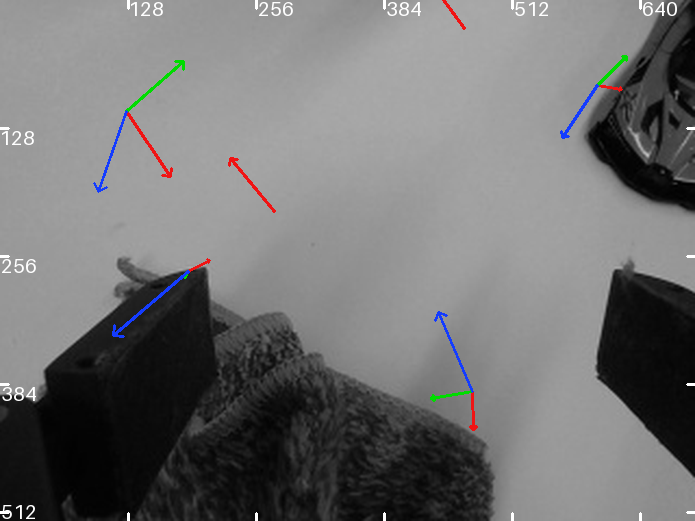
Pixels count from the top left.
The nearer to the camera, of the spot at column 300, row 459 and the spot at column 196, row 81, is the spot at column 300, row 459.
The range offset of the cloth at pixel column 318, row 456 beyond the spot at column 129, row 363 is 2.4 inches.
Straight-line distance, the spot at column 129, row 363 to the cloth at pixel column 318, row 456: 3.0 inches.
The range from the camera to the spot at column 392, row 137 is 8.7 inches.
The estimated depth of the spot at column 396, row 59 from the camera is 9.6 inches.
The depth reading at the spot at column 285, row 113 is 8.9 inches.
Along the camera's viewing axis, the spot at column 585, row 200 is 8.1 inches out.
